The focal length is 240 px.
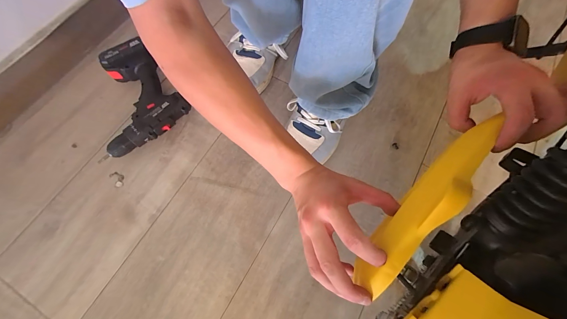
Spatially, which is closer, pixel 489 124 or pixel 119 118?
pixel 489 124

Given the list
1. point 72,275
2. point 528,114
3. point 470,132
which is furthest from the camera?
point 72,275

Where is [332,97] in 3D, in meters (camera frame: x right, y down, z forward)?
(0.084, -0.107, 0.407)

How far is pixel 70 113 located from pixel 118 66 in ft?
0.516

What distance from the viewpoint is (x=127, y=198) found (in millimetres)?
471

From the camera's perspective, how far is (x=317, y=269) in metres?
0.249

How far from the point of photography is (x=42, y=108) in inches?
20.81

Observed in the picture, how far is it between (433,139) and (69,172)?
2.478 ft

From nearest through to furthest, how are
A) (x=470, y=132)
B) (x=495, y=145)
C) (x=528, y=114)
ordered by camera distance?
(x=528, y=114) < (x=495, y=145) < (x=470, y=132)

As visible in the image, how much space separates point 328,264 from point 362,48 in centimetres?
24.2

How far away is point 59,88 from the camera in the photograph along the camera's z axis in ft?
1.788

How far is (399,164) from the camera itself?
1.623ft

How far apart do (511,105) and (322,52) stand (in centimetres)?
20.5

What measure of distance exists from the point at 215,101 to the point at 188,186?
263mm

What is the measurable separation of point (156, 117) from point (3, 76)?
0.303m

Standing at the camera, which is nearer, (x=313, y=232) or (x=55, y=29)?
(x=313, y=232)

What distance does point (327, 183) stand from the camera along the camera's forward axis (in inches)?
10.86

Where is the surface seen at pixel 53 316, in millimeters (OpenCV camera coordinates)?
(-374, 255, 389)

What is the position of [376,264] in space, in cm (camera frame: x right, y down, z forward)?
(8.9, 10.0, 22.7)

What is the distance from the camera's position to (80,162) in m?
0.487

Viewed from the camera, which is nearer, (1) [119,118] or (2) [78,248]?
(2) [78,248]

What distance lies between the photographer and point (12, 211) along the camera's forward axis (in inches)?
17.35

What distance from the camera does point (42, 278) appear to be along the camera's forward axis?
41.1cm
